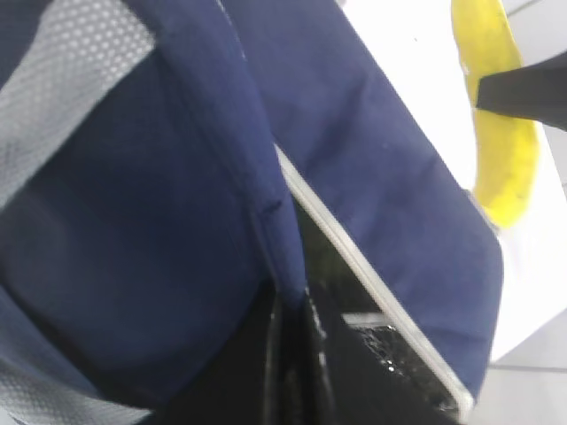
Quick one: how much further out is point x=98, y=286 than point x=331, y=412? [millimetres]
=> Around 42 mm deeper.
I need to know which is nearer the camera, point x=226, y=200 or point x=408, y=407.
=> Point x=408, y=407, it seems.
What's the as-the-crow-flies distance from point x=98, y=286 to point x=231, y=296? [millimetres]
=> About 33 mm.
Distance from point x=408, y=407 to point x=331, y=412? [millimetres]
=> About 12 mm apart.
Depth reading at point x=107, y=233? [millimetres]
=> Roughly 108 mm from the viewpoint.
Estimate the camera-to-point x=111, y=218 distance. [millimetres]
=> 107 mm from the camera.
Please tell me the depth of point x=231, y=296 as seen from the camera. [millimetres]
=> Estimated at 117 mm.
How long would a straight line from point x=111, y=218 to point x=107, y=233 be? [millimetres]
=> About 4 mm.
